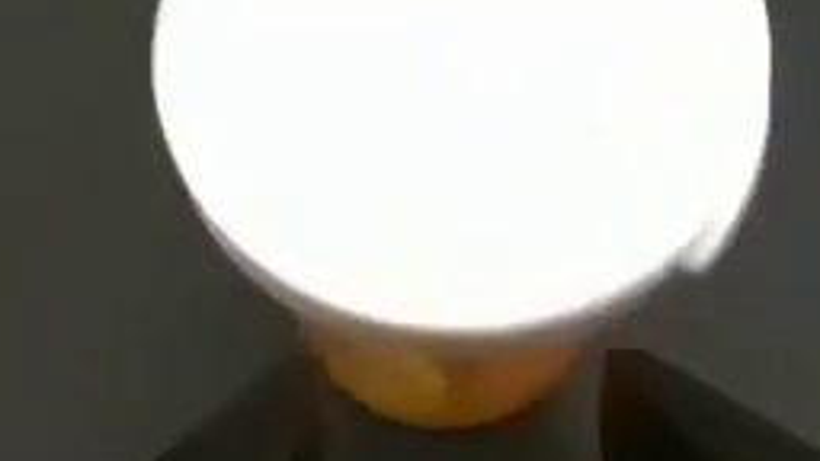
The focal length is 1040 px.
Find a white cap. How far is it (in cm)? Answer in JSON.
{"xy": [459, 65], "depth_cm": 7.6}
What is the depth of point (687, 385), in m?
0.094
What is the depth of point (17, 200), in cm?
15.0
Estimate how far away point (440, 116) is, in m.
0.075
